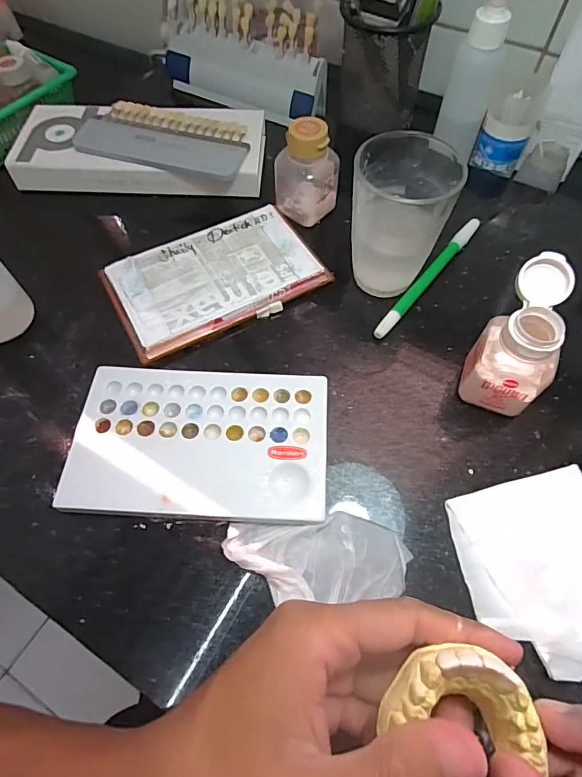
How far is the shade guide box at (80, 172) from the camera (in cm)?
39.7
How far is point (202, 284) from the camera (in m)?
0.323
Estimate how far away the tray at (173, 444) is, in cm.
26.9
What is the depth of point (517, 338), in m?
0.243
